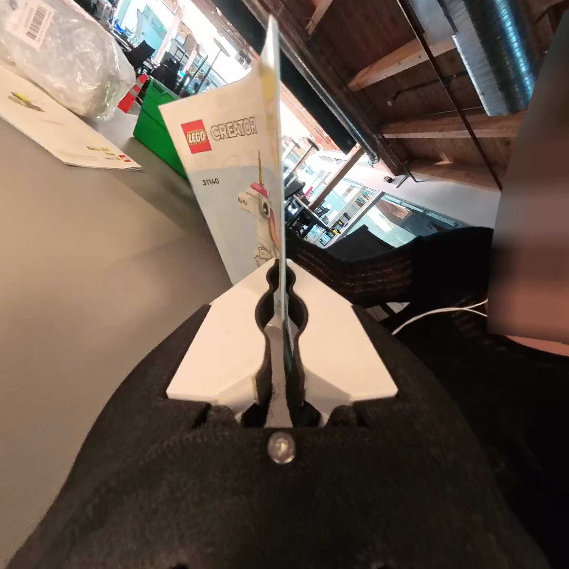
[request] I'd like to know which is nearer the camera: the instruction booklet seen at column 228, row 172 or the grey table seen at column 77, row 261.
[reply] The instruction booklet.
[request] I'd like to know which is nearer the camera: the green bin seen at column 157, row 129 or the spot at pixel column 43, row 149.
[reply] The spot at pixel column 43, row 149.
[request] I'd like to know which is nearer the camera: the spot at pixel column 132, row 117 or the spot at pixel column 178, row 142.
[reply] The spot at pixel column 178, row 142.
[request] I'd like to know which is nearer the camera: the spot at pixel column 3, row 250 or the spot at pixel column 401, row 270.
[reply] The spot at pixel column 3, row 250.
